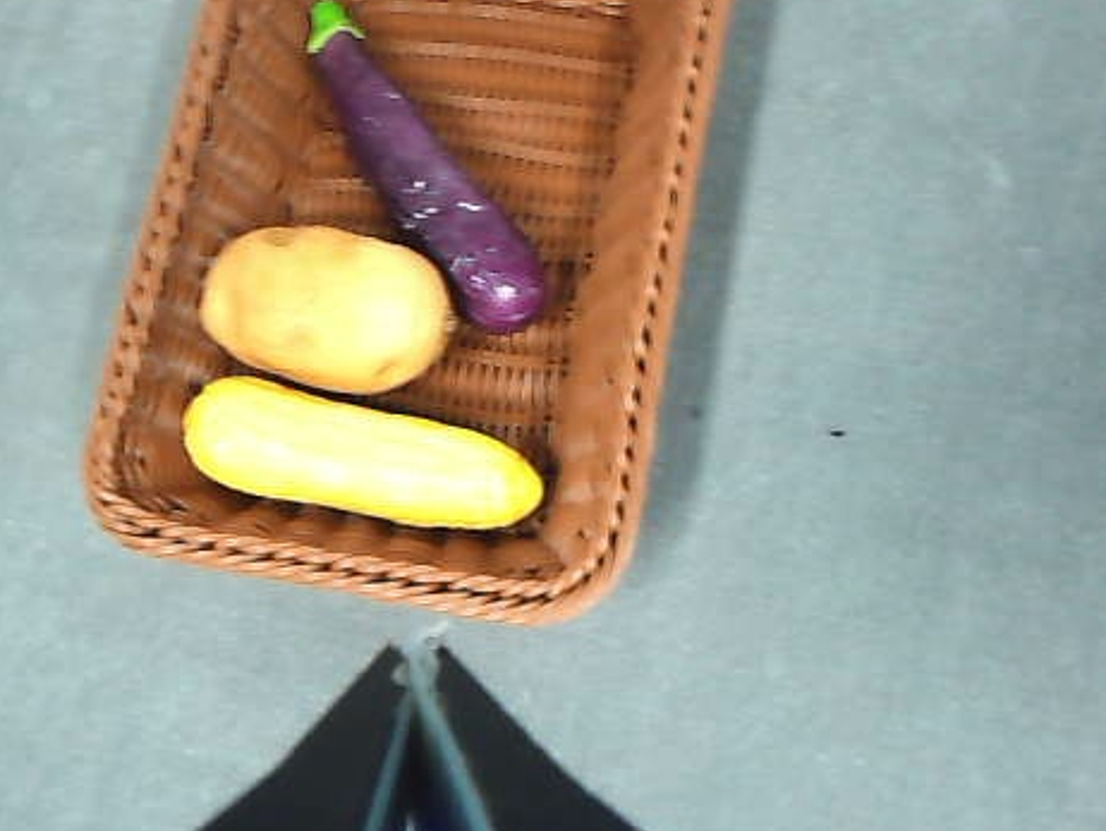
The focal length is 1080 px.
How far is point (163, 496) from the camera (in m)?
0.387
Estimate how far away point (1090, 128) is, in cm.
42.7
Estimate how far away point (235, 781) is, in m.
0.410
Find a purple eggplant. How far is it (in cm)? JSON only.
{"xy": [448, 216], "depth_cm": 39.2}
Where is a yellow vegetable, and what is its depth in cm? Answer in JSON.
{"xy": [269, 439], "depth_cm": 38.1}
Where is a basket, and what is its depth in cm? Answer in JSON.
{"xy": [549, 20], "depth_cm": 45.5}
